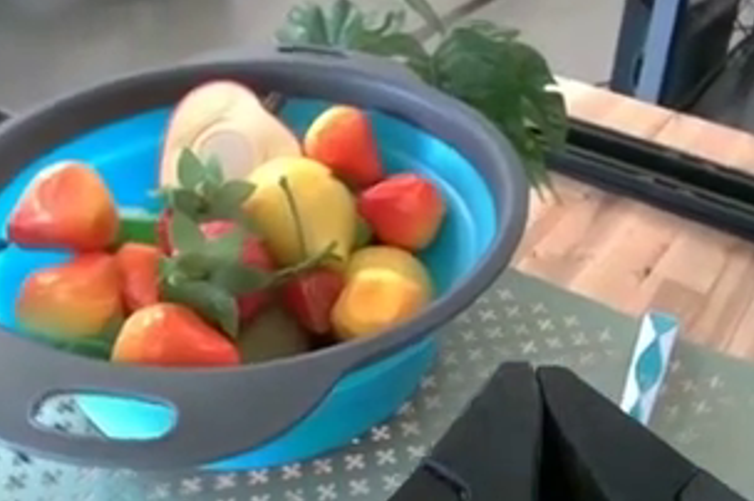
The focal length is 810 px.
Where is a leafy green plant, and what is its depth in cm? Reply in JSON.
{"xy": [470, 55], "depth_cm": 40.4}
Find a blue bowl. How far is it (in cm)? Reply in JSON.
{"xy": [167, 417], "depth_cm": 19.9}
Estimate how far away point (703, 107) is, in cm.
229.5
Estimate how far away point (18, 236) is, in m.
0.259
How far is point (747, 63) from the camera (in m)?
2.562
